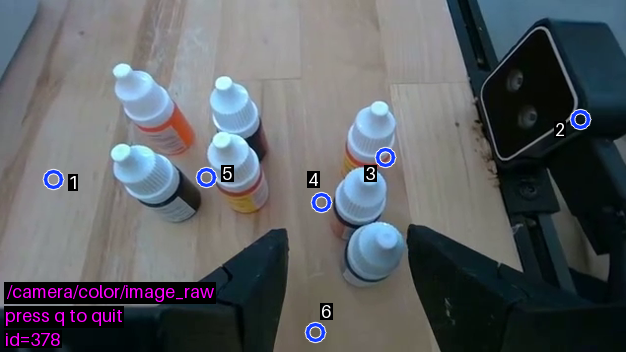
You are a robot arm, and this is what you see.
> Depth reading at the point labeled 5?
5.9 in
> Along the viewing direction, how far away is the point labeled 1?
5.9 in
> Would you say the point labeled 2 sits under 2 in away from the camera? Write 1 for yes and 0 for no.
0
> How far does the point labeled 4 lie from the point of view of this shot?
5.7 in
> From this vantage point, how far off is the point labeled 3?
4.9 in
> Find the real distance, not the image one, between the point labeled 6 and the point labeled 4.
2.1 in
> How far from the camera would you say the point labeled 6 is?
4.9 in
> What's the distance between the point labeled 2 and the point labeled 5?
5.8 in
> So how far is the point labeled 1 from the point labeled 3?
6.0 in
